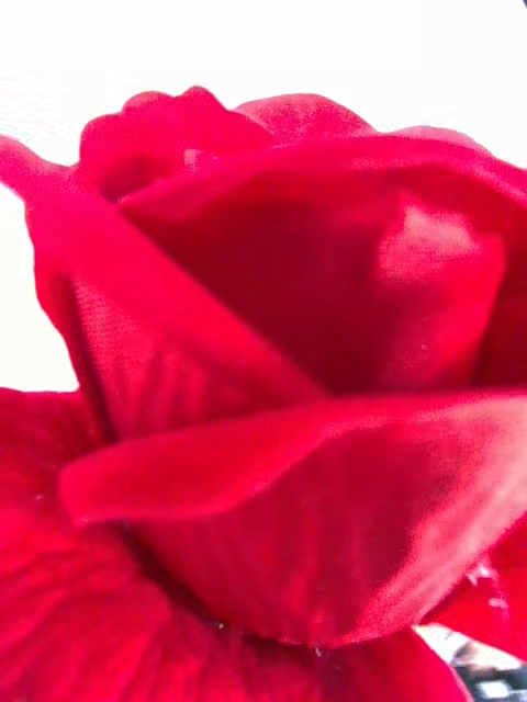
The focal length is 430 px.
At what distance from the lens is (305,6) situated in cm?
19.5

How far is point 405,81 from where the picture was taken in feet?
0.805

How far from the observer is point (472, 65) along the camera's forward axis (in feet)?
0.905

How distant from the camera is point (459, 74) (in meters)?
0.271

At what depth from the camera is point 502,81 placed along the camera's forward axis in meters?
0.300

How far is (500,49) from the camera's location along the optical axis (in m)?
0.286

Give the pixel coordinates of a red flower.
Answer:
(273, 361)

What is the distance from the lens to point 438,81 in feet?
0.855

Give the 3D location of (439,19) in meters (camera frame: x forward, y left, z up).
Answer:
(0.246, -0.105, 0.192)

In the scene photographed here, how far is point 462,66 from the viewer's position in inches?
10.66
